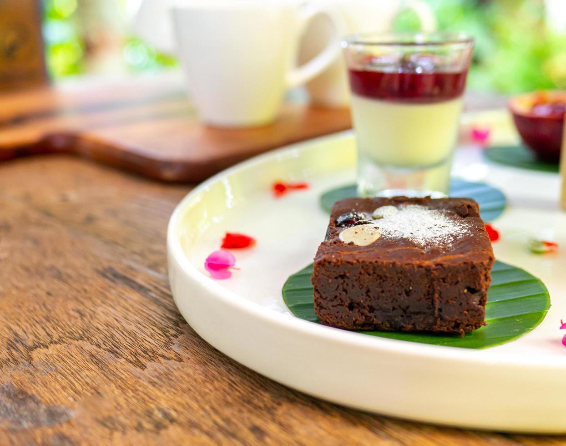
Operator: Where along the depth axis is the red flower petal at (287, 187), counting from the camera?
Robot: ~15.2 inches
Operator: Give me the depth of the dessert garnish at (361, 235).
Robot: ~10.7 inches
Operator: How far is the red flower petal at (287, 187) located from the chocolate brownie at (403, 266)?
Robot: ~5.4 inches
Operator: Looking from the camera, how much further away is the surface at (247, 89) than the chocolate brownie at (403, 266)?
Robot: ~8.4 inches
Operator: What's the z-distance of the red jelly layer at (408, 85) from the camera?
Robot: ~13.7 inches
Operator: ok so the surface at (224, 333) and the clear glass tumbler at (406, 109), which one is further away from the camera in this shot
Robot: the clear glass tumbler at (406, 109)
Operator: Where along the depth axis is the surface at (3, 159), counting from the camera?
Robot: ~18.2 inches
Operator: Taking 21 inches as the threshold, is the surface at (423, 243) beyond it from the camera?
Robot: nope
